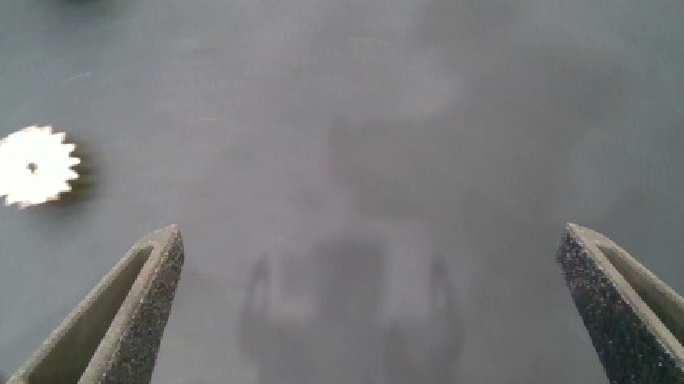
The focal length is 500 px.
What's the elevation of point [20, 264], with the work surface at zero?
0.0cm
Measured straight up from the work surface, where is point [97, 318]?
20.0cm
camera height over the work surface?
29.2cm
